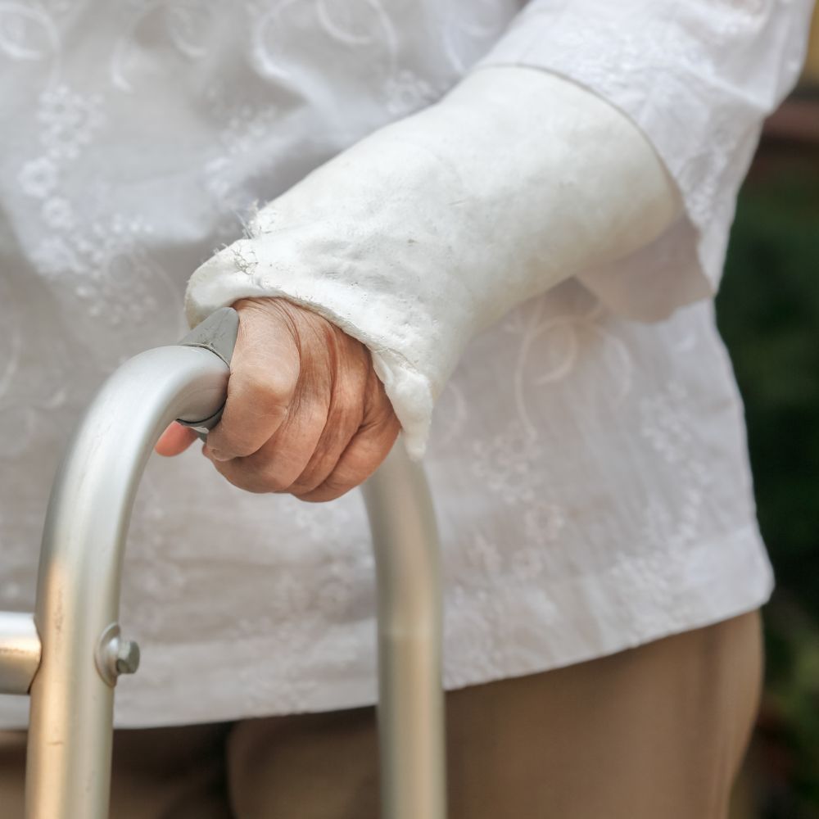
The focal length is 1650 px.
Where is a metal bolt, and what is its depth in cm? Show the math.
Position in the image: (115, 655)
Edge pixels: (115, 622), (115, 684)
Size in the image = 684 - 622 = 62 px
Real size ≈ 1.8 cm
Depth = focal length × real size / size in the image = 1650 × 1.8 / 62 = 47.9 cm
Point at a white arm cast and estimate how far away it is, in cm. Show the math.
Position in the image: (449, 223)
Edge pixels: (191, 321), (649, 145)
Size in the image = √((649 - 191)² + (321 - 145)²) = 491 px
Real size ≈ 19.0 cm
Depth = focal length × real size / size in the image = 1650 × 19.0 / 491 = 63.8 cm
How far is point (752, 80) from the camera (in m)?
0.739
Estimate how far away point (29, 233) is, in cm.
70.9
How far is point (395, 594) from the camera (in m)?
0.647
